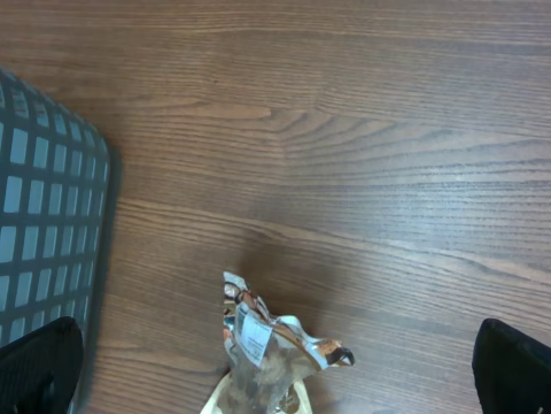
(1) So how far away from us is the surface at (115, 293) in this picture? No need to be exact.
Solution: 43 cm
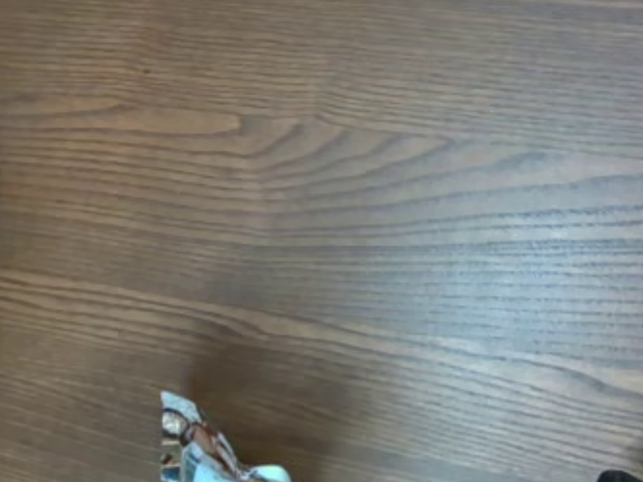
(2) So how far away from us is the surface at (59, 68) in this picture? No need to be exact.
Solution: 42 cm
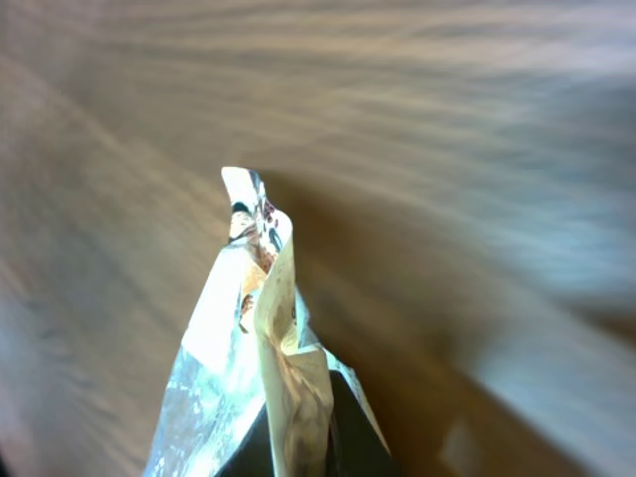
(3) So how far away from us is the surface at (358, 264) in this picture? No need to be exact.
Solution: 15 cm
